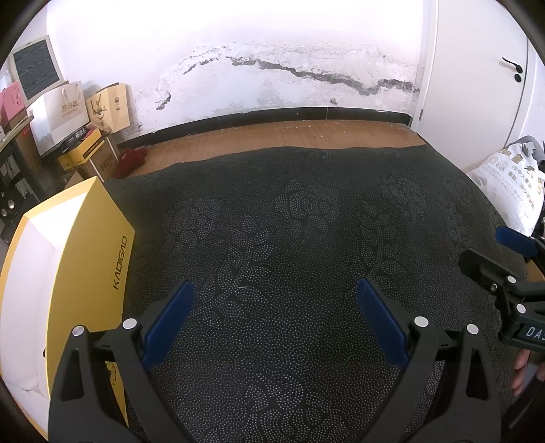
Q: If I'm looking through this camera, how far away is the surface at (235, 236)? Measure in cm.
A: 24.6 cm.
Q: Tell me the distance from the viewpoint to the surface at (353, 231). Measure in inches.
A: 9.6 in.
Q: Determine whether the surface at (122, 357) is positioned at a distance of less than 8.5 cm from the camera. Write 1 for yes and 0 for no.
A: 1
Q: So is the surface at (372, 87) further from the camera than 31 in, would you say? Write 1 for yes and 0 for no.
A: 1
